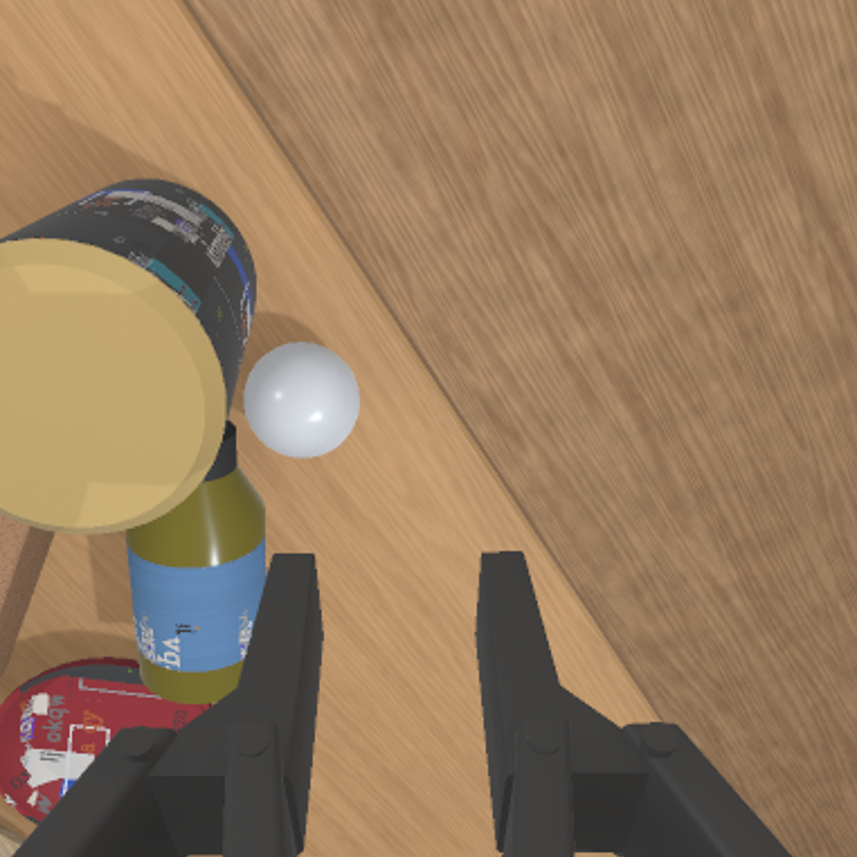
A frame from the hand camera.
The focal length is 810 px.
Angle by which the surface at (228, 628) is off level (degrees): 30 deg
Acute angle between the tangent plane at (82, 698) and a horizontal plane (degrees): 0 deg
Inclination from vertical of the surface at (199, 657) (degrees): 86 deg
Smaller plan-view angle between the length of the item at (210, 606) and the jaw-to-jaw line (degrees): 86 deg
